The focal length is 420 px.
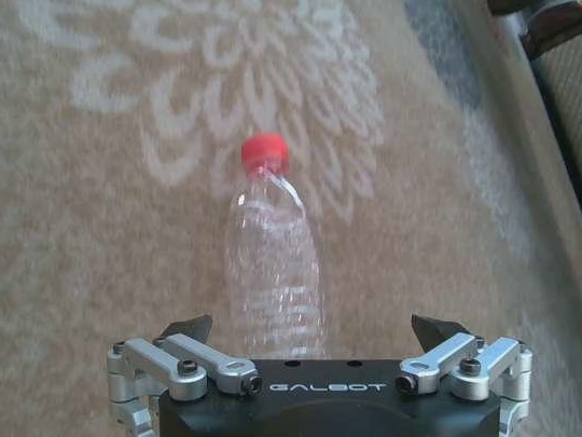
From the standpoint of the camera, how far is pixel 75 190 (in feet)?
0.722

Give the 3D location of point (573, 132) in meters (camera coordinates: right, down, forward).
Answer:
(1.120, -0.342, 1.660)

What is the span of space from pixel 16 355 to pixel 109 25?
0.202 metres

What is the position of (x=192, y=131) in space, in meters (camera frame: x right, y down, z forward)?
(-0.068, -0.060, 0.292)

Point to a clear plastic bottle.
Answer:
(271, 272)

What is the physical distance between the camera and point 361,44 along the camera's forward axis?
1.822 feet

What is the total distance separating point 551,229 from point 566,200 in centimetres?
44.2

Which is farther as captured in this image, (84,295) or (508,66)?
(508,66)

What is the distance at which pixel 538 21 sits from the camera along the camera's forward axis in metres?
1.809

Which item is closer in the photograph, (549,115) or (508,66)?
(508,66)

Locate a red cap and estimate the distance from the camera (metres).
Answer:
[264,152], 0.284 metres

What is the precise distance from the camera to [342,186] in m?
0.413

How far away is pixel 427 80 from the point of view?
71.3cm

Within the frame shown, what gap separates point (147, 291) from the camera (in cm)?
23.2

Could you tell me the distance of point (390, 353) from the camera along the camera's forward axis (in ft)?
1.259

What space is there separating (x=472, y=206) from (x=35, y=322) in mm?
645

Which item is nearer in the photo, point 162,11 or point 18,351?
point 18,351

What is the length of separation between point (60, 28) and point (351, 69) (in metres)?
0.345

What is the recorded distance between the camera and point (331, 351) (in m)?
0.327
